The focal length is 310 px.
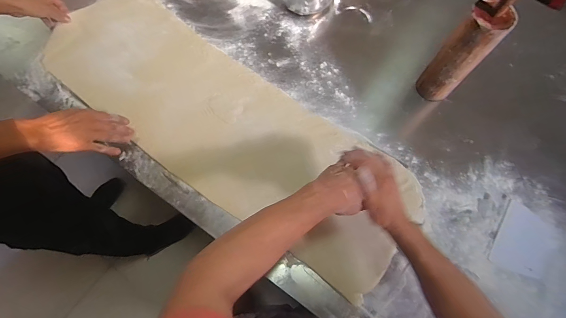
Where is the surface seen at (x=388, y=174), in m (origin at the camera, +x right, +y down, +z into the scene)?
(0.174, 0.026, 0.530)

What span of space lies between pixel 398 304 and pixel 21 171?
1083 millimetres

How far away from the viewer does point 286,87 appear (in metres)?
0.806

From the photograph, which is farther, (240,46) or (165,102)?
(240,46)

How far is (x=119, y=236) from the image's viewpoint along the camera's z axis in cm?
114.7

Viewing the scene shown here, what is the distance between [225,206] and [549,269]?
71.6 cm

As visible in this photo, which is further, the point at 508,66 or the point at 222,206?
the point at 508,66

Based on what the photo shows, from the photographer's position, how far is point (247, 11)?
0.889 m

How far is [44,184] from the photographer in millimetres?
965

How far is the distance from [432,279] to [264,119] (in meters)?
0.467

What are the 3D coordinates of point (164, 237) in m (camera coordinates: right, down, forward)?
(-0.515, 0.339, 1.323)

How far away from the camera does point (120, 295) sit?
1.402 metres

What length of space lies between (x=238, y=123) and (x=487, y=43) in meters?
0.531

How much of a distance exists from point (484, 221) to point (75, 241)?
1179 millimetres

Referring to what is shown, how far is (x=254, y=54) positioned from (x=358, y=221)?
508mm

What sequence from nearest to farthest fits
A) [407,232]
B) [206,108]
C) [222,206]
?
[407,232] → [222,206] → [206,108]

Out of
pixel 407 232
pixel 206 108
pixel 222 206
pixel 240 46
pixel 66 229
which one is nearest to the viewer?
pixel 407 232

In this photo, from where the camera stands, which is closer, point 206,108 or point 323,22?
point 206,108

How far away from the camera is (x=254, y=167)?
0.709m

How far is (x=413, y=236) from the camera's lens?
1.615 feet

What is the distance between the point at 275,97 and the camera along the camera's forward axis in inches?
30.47

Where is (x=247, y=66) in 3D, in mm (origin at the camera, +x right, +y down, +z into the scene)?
(-95, -248, 827)

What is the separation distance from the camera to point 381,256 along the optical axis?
66.6 cm
